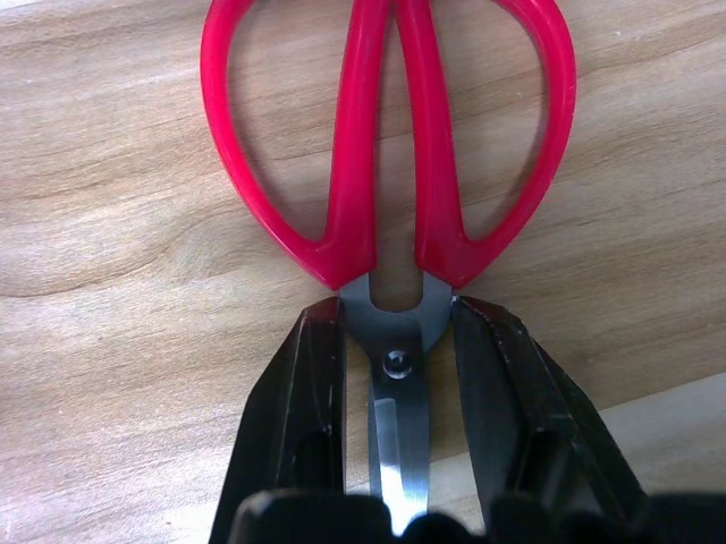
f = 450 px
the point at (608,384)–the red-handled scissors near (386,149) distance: 8 cm
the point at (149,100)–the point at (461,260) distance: 8 cm
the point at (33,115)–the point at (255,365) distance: 8 cm
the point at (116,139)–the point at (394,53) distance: 7 cm
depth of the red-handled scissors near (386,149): 11 cm
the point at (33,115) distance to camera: 11 cm
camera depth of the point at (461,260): 11 cm
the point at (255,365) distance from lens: 11 cm
